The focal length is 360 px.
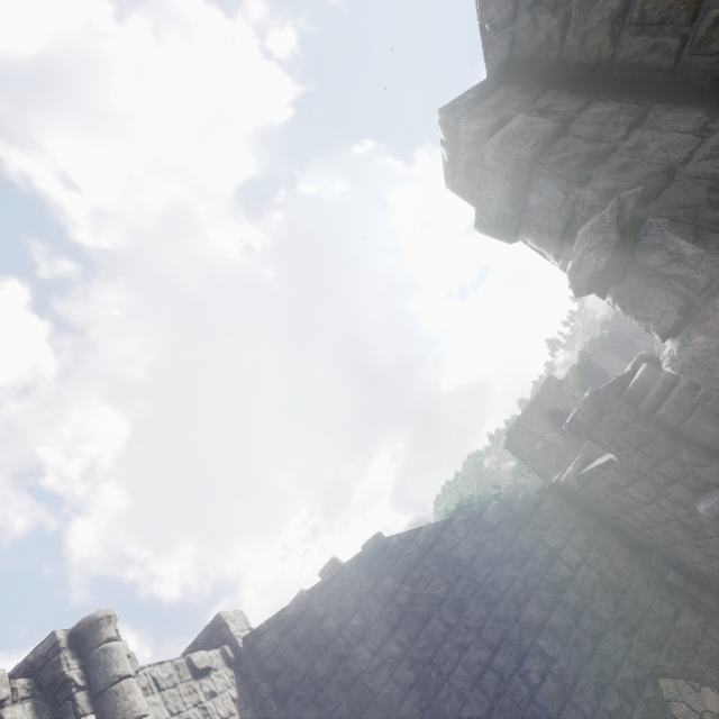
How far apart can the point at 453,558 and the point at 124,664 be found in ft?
23.6

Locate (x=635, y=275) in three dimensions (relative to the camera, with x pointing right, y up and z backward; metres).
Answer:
(1.93, 0.59, -2.52)

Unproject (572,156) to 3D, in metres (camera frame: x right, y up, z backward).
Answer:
(1.67, 1.59, -2.82)

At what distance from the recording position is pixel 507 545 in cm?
931

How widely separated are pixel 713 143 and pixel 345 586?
10676mm

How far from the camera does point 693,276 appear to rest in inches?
85.6

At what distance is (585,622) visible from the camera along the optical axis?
26.8ft

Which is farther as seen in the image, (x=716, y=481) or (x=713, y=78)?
(x=716, y=481)

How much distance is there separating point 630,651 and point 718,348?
9299 mm

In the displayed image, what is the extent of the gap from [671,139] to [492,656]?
32.8ft

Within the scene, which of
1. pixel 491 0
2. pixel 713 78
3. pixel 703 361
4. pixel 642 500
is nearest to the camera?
pixel 703 361

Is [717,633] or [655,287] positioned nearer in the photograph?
[655,287]

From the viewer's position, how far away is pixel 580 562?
8820 millimetres

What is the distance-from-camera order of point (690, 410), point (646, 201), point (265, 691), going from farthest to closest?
point (265, 691) → point (690, 410) → point (646, 201)

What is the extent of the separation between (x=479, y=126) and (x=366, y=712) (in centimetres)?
1117

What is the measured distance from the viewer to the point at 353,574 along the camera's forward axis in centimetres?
964

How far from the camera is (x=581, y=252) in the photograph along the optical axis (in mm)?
2584

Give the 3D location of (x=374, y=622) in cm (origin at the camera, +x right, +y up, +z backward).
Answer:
(38, -656, -895)

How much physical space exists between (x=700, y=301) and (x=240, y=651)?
449 inches

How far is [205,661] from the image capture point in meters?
7.90

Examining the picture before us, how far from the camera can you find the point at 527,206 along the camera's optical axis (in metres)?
3.15

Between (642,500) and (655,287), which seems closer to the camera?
(655,287)

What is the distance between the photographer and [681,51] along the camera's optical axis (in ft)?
9.27
